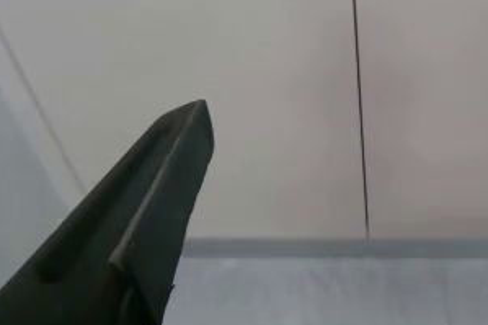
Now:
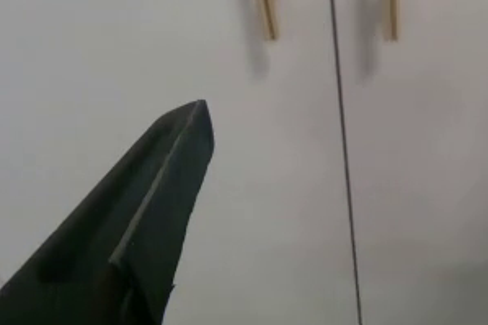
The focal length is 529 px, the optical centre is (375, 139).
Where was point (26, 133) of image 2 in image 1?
[121, 25]
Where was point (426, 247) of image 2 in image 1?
[419, 133]
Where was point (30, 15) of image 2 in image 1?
out of view
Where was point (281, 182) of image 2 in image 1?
[308, 70]
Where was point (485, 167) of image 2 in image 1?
[462, 57]
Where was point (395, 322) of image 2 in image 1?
[394, 210]
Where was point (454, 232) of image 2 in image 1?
[440, 118]
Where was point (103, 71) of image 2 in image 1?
out of view
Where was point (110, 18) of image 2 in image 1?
out of view
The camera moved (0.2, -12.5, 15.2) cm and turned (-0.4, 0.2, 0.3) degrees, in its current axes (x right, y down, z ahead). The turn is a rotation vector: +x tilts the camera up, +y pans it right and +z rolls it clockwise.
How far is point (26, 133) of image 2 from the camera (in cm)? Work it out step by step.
In image 1: (121, 25)
Lens distortion: too large to triangulate
Depth ≈ 43.4 cm
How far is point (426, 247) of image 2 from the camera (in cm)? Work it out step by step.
In image 1: (419, 133)
Lens distortion: small
With the camera's turn undone = (419, 133) rotated by (0.4, -0.2, -0.3) degrees = (417, 129)
Parallax in y = 129 - 247 = -118 px
Pixels from centre = 129 - 139 = -10 px
Depth = (focal length · move down - pixels from centre · move ahead) / parallax = (529 · (-12.5) - (-10) · 15.2) / (-118) = (-6612.5 - (-152)) / (-118) = -6460.5 / (-118) = 54.8 cm
